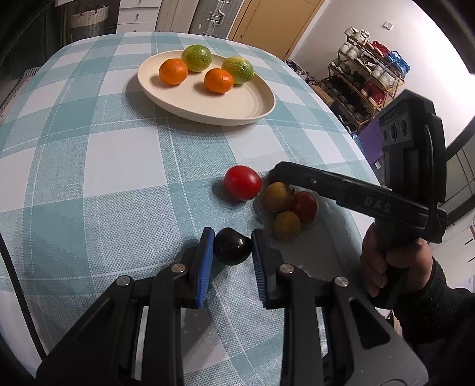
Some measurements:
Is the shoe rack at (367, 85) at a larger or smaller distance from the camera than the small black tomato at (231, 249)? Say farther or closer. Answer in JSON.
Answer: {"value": "farther"}
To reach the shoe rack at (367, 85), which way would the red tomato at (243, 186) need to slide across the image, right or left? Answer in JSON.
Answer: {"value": "right"}
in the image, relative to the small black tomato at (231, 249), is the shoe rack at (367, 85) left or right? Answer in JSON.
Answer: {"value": "right"}
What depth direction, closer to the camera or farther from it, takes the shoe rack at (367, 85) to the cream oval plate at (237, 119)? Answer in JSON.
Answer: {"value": "closer"}
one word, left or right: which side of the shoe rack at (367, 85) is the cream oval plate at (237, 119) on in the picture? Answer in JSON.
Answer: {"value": "left"}
